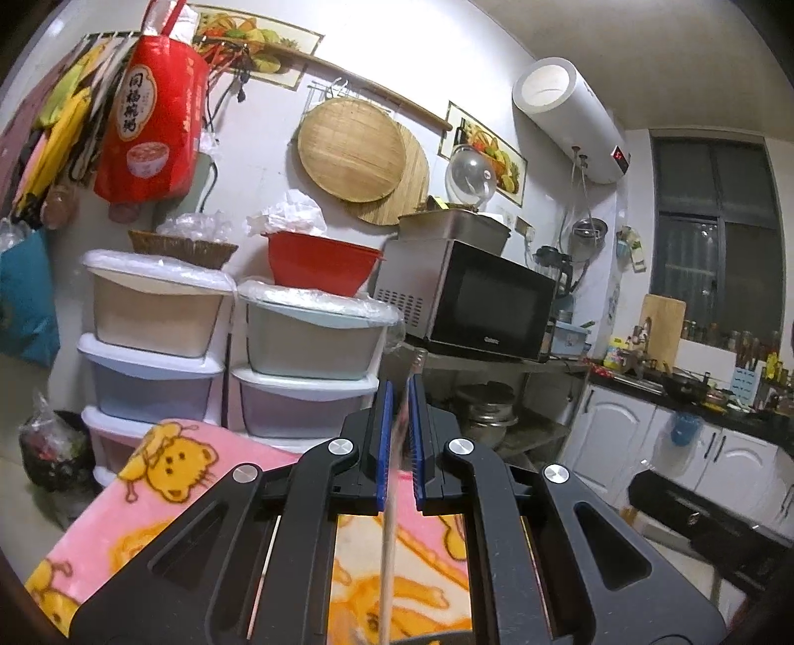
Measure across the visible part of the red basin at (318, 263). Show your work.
Real size ~ 24.0 cm
Opposite edges: (267, 255), (371, 273)
Apparent size = sqrt((371 - 267)**2 + (273 - 255)**2) = 106 px
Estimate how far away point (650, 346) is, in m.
1.391
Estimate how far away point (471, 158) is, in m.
1.117
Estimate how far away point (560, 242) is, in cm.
163.3
